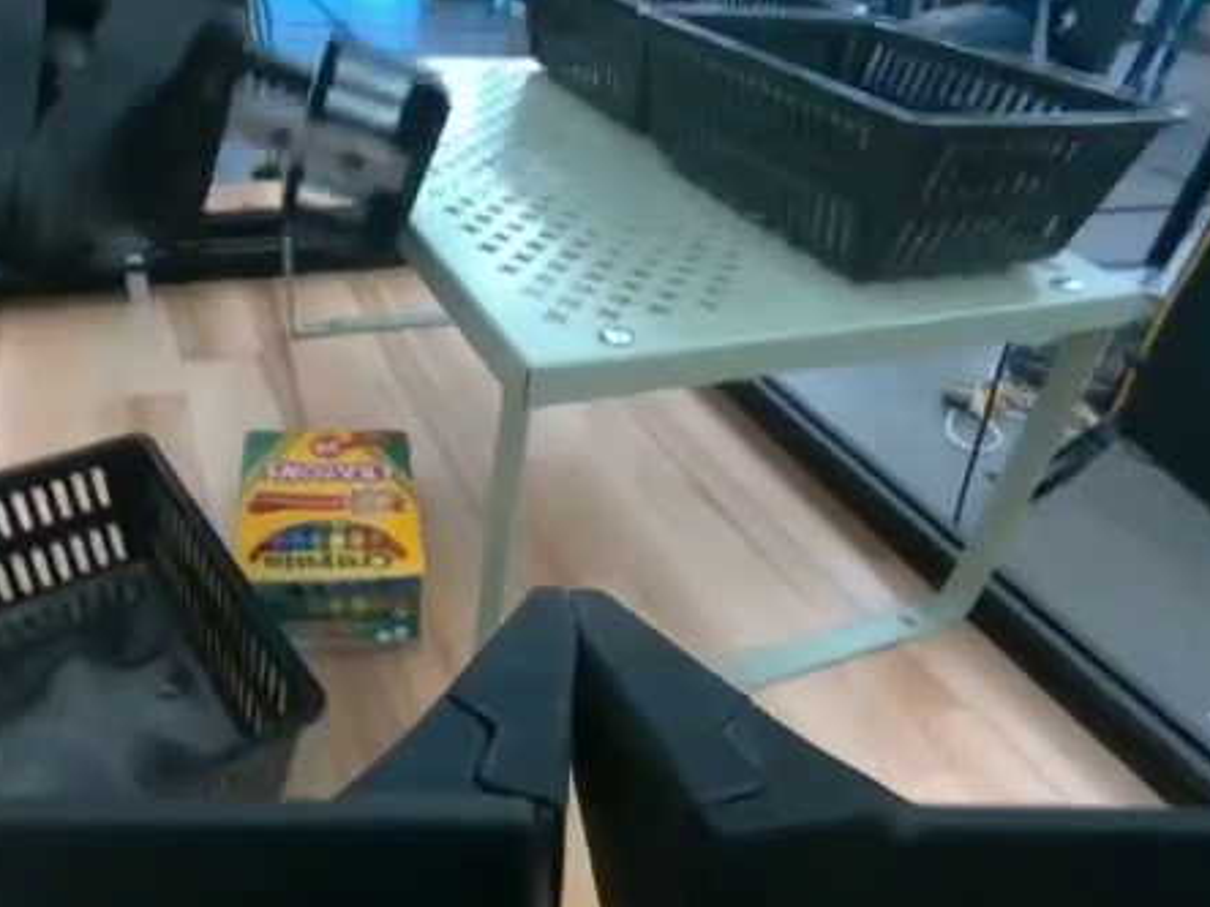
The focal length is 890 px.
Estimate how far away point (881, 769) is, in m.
0.315
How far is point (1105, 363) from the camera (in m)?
2.309
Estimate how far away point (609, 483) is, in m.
0.440
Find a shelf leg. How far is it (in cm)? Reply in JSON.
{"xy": [780, 660], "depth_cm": 35.3}
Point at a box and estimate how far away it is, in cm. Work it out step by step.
Pixel: (331, 548)
Opposite edges: (238, 535), (421, 535)
Size in the image = 421 − 238 = 183 px
Real size ≈ 7.1 cm
Depth = focal length × real size ÷ size in the image = 890 × 7.1 ÷ 183 = 34.5 cm
